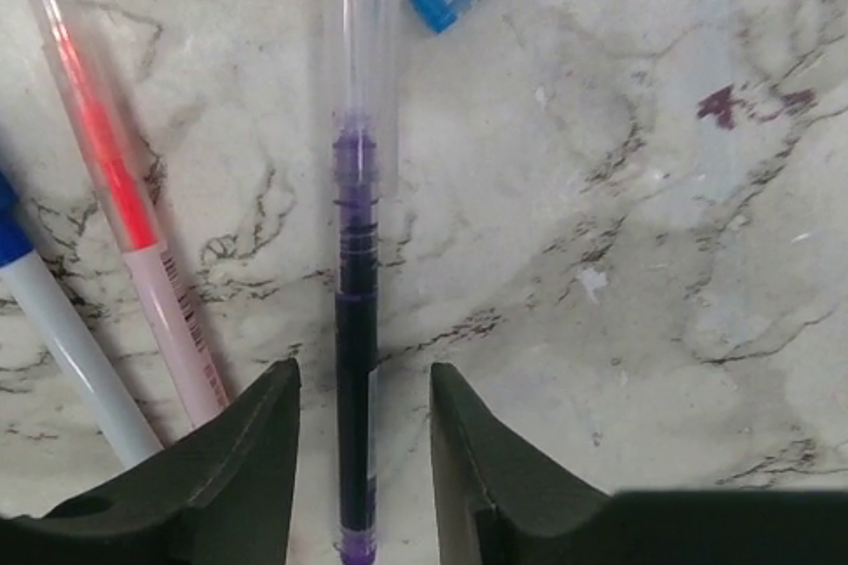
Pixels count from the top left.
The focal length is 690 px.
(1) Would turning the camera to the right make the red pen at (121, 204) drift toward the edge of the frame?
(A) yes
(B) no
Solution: (A)
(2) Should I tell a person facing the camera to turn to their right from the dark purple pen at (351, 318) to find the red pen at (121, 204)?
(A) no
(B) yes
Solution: (B)
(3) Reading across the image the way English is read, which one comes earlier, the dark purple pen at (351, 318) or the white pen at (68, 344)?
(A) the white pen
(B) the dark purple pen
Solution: (A)
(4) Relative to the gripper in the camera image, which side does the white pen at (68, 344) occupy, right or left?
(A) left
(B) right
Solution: (A)
